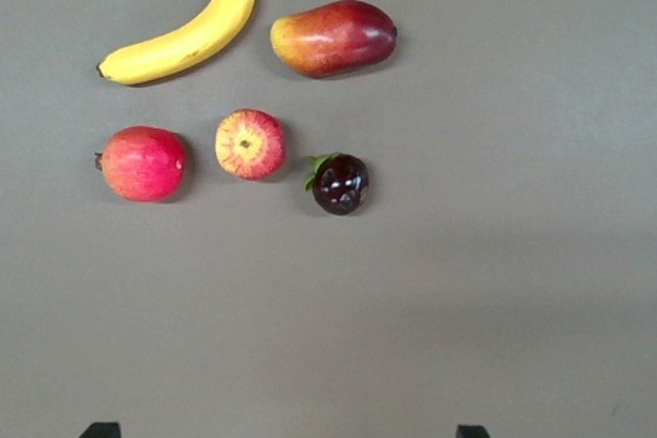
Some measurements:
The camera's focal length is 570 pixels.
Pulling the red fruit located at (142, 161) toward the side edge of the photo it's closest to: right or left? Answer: left
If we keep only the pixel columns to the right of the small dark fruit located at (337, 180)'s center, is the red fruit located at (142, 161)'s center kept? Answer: no
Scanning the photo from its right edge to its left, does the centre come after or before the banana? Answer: before
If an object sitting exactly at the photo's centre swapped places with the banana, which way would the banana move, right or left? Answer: right
